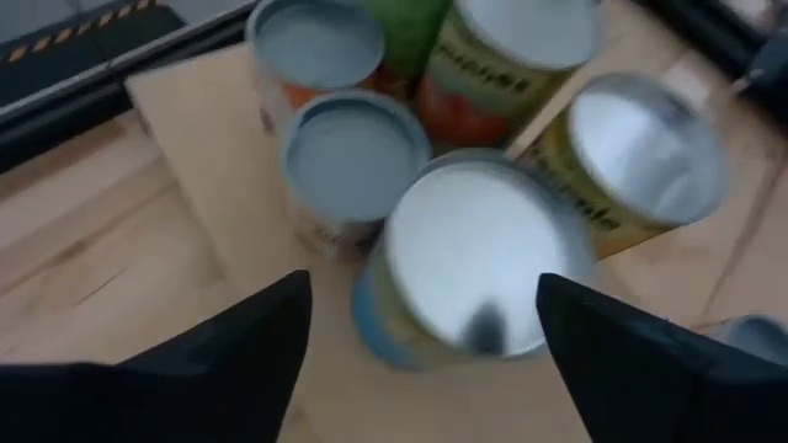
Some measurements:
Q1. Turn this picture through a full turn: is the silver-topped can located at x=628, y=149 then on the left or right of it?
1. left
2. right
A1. 2. right

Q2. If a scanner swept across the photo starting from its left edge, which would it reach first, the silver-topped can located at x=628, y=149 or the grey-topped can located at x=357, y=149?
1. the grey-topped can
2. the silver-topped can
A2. 1. the grey-topped can

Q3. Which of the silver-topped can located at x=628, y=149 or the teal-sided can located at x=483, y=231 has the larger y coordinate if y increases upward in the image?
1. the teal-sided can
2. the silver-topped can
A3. 2. the silver-topped can

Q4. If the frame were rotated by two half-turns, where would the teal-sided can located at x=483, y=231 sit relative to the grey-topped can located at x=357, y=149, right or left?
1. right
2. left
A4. 1. right

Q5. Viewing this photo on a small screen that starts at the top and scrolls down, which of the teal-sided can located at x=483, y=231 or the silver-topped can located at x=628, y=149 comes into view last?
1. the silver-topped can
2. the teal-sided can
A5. 2. the teal-sided can

